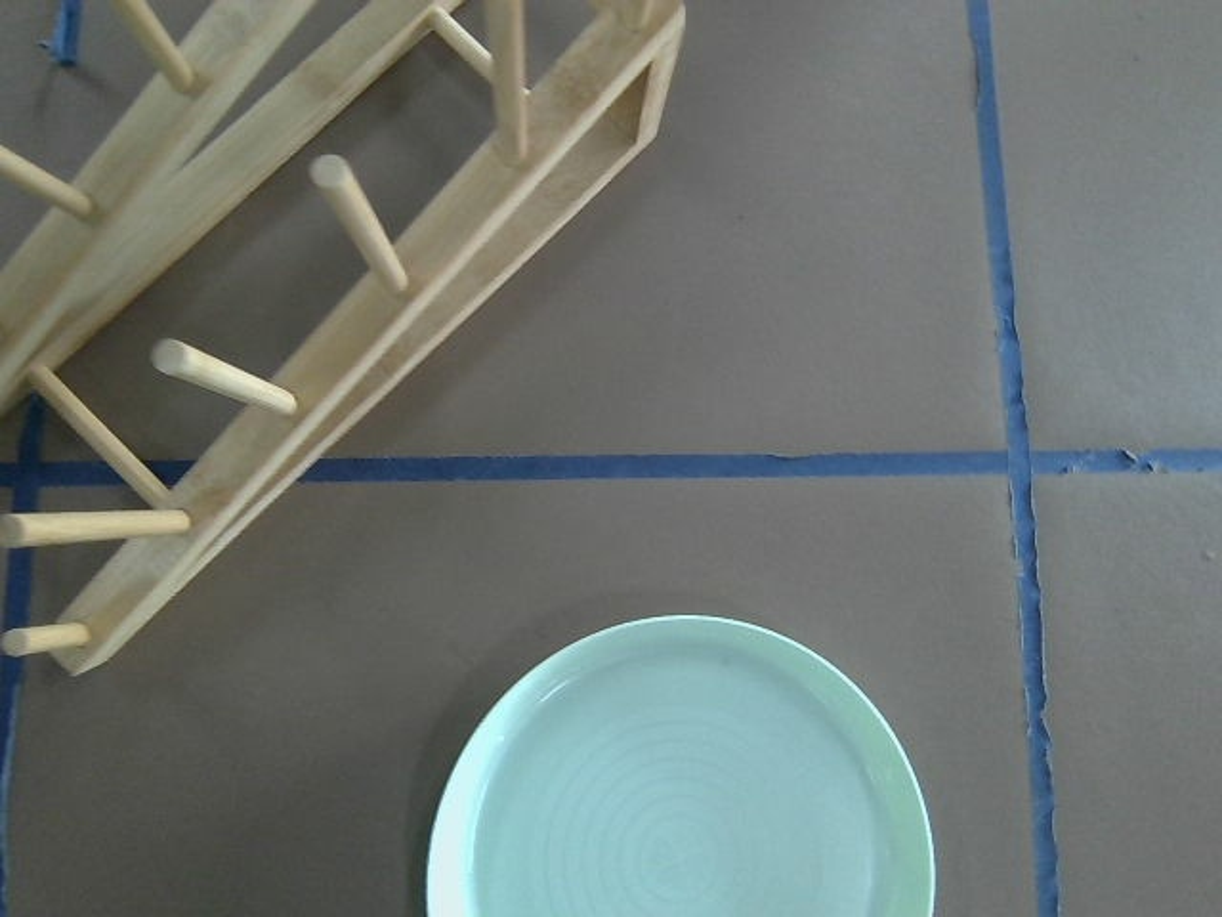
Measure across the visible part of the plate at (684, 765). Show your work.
Physical size ≈ 16.9 cm
Opposite edges: (457, 766), (909, 766)
Size in the image = 909 − 457 = 452 px
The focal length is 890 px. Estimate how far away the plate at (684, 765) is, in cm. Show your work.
Distance = focal length × physical size / size in the image = 890 × 16.9 / 452 = 33.3 cm
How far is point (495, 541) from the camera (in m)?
0.352
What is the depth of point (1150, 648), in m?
0.362
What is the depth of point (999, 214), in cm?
38.4
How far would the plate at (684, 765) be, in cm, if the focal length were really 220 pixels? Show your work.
Distance = focal length × physical size / size in the image = 220 × 16.9 / 452 = 8.2 cm
